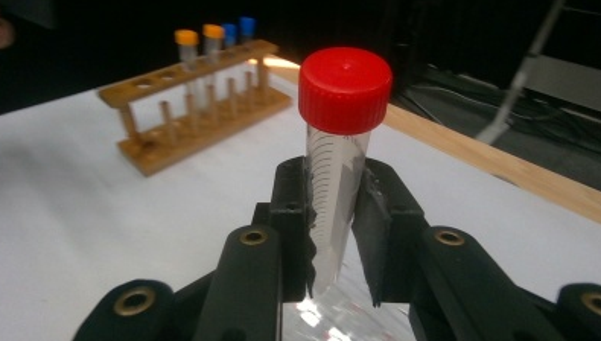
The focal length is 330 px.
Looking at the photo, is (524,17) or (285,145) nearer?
(285,145)

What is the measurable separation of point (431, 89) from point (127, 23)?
163.1 cm

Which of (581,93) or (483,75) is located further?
(483,75)

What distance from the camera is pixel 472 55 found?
200.3 centimetres

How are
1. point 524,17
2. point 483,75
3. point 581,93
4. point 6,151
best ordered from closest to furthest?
point 6,151
point 581,93
point 524,17
point 483,75

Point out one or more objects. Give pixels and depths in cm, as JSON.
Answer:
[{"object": "red-capped centrifuge tube", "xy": [340, 169], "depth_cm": 7.2}]

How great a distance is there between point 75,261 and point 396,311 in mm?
277

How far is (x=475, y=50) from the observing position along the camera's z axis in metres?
1.979

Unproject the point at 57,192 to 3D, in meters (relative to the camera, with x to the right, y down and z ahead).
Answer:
(-0.259, 0.023, 0.348)

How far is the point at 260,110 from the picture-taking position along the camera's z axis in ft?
1.532

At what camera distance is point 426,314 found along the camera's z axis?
0.073 meters

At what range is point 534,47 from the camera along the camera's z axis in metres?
1.367

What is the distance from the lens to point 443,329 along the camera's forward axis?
6.8cm

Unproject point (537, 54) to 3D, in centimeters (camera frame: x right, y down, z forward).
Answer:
(99.5, -48.8, 137.7)

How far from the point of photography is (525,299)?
5.3 cm

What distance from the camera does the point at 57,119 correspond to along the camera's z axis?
45.2cm

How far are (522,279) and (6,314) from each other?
1.390ft

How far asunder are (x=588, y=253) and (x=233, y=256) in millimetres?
390
